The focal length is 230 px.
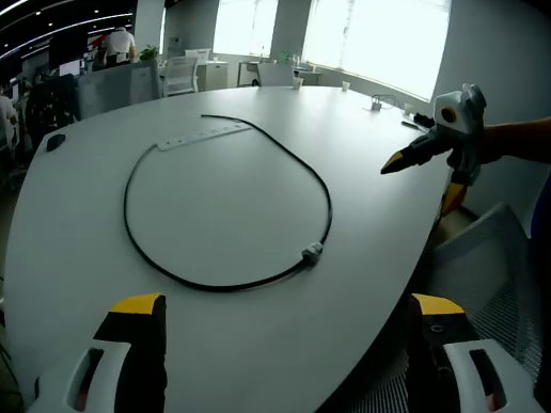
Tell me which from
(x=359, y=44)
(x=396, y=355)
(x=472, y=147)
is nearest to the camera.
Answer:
(x=396, y=355)

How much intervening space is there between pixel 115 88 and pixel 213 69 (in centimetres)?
295.7

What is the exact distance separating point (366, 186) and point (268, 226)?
271 millimetres

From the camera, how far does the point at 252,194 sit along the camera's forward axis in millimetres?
411

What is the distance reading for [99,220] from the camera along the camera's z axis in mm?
303

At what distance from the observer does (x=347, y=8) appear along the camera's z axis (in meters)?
1.97

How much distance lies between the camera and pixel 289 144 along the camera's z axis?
611 mm

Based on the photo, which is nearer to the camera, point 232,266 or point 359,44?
point 232,266

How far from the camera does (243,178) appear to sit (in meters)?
0.45

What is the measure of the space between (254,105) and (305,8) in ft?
9.46

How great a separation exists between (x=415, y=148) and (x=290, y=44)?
3514mm

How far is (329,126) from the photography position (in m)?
0.81

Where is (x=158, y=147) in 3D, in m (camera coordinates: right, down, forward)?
(-0.308, -0.150, 0.522)

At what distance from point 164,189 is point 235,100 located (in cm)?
73.8

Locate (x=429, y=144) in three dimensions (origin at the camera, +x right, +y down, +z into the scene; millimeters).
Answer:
(237, -94, 279)

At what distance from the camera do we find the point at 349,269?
300 millimetres

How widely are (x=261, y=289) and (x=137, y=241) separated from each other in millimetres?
195

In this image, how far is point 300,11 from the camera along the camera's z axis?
7.970ft

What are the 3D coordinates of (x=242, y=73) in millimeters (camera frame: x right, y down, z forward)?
(-567, -2218, 3280)

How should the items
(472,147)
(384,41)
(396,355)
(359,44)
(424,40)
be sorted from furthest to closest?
(359,44) > (384,41) > (424,40) > (472,147) > (396,355)

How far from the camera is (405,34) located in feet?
5.45

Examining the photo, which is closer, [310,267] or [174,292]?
[174,292]
